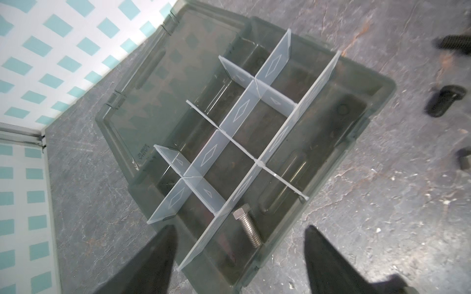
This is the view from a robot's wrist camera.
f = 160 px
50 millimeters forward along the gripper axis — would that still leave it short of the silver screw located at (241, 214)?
Yes
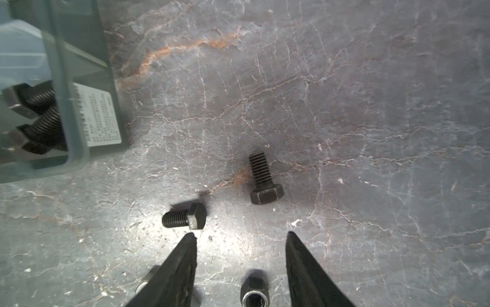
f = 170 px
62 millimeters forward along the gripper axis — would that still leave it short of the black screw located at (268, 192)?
No
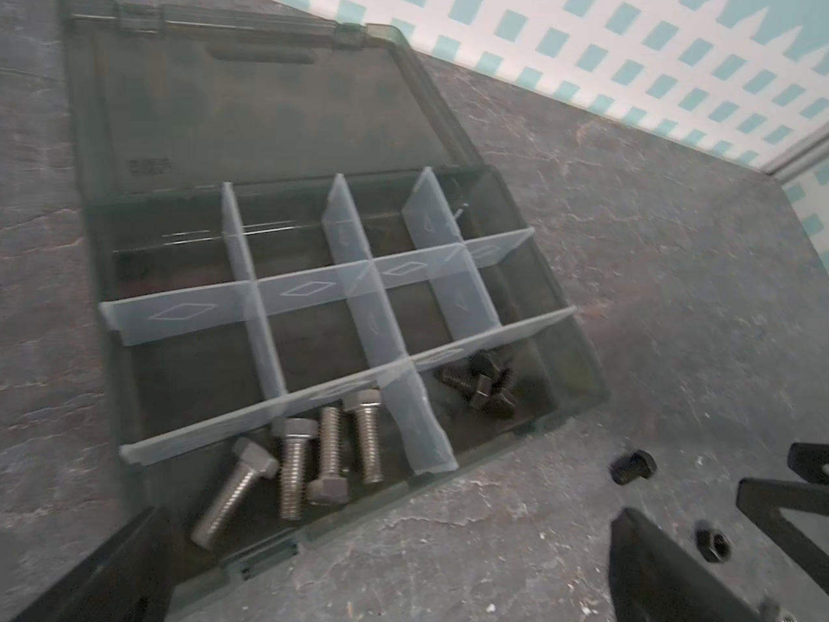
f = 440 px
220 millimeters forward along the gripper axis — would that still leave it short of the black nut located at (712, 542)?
No
